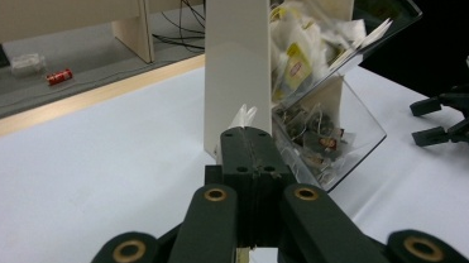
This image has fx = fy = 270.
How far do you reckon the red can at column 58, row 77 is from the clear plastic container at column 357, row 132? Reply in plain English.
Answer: Straight-line distance, the red can at column 58, row 77 to the clear plastic container at column 357, row 132: 1715 mm.
